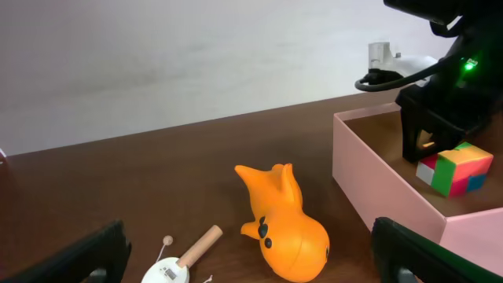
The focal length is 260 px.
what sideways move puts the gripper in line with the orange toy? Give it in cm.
right: 3.4 cm
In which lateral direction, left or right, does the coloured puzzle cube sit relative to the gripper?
right
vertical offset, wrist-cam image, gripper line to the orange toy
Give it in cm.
down: 9.9 cm
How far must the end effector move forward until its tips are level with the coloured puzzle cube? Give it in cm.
roughly 15.4 cm
